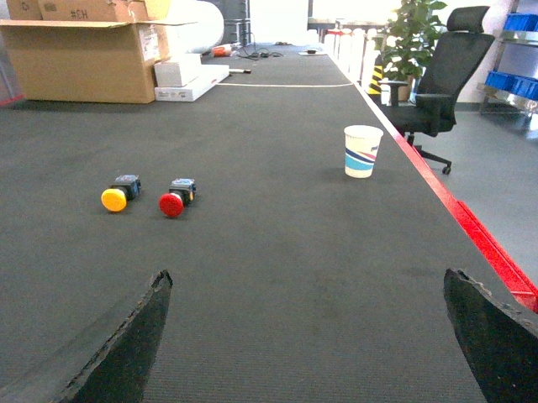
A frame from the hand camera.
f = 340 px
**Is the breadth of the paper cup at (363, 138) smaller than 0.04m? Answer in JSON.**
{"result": false}

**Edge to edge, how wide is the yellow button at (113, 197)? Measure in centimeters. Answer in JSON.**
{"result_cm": 4.0}

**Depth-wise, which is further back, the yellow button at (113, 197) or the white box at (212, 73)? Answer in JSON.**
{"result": "white box"}

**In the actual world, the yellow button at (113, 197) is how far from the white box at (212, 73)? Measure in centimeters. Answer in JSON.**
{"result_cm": 106.8}

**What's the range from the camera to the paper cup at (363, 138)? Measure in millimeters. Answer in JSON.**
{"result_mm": 645}

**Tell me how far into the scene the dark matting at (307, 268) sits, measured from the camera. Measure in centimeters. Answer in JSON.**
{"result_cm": 44.4}

